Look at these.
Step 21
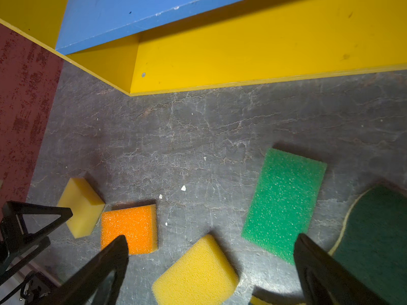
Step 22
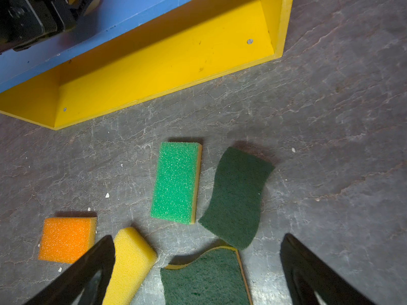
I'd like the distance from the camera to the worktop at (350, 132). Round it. 9 inches.
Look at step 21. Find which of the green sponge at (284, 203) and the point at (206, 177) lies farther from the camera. The point at (206, 177) lies farther out.
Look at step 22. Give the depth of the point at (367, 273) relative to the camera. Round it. Close to 8 inches.
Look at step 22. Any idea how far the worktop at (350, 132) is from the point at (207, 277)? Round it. Close to 10 inches.
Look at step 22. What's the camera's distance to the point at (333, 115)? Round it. Somewhere near 9 inches.
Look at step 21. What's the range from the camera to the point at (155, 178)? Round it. 12 inches.
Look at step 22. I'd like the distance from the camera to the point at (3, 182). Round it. Depth: 17 inches.
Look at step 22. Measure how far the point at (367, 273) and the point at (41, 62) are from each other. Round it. About 18 inches, straight-line.
